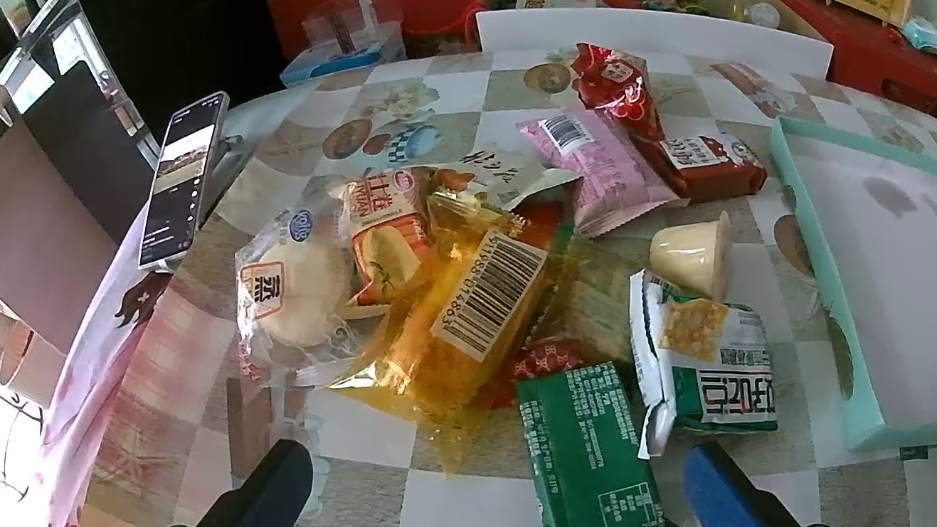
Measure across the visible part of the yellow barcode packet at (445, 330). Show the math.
True size ≈ 9.2 cm
Edges: (399, 416), (509, 214)
Apparent size = sqrt((509 - 399)^2 + (416 - 214)^2) = 230 px
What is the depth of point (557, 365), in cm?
17.4
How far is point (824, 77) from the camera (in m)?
0.34
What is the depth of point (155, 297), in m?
0.26
